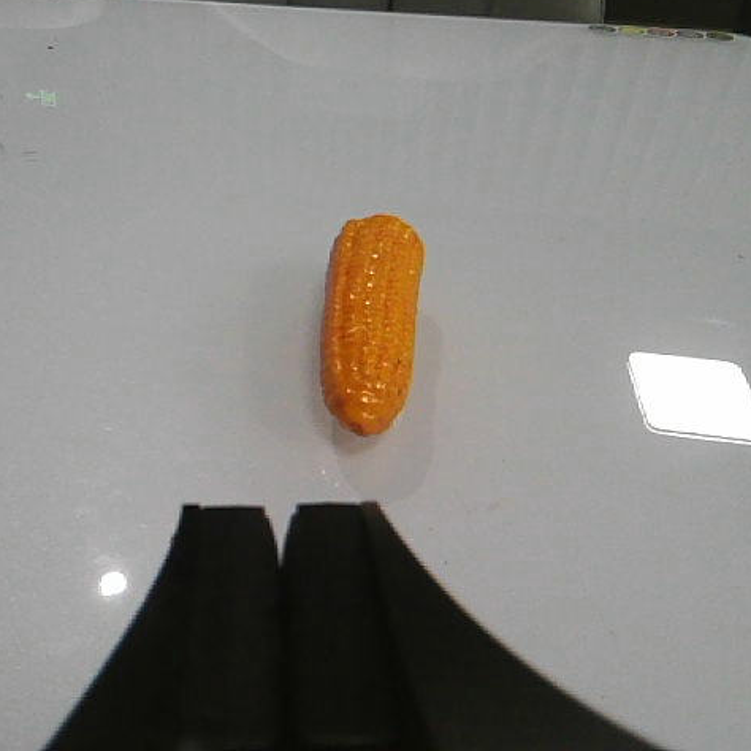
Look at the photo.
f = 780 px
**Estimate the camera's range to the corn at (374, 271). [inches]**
13.8 inches

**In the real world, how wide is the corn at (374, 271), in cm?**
4.0 centimeters

